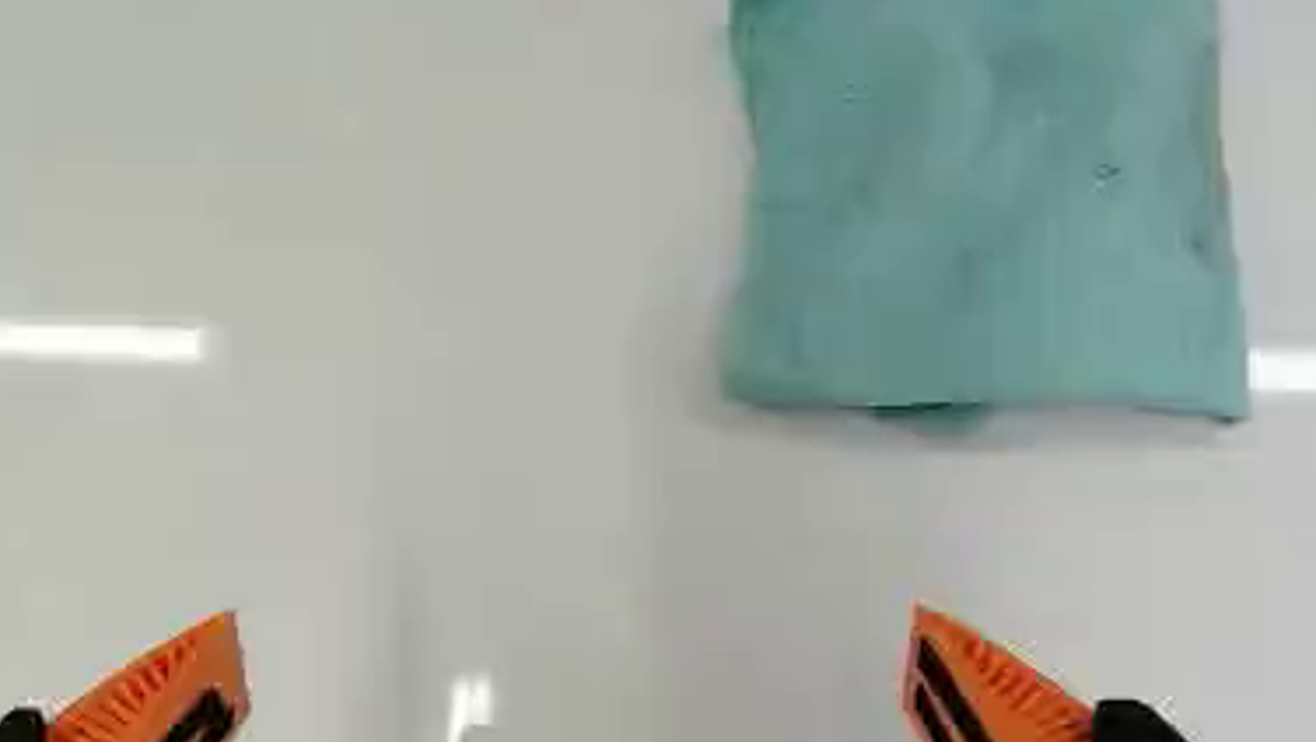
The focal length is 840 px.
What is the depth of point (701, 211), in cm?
34.5
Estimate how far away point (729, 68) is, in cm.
36.7
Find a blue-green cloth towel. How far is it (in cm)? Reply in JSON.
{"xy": [988, 197], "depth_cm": 31.6}
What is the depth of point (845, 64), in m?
0.349
